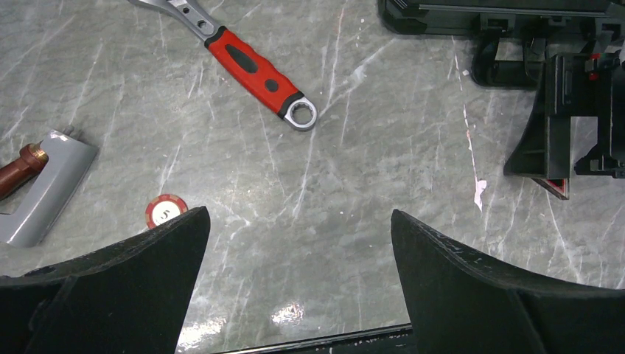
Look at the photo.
Question: To grab the wrench near (x=248, y=66), do I steer left or right?
Answer: Left

Question: Fingertips to the small red chip near (x=166, y=206), what's the distance?
Answer: 8.2 in

Question: Please estimate how far the wrench near (x=248, y=66) lies ahead of the gripper tips along its pointing axis.
Answer: 7.9 in

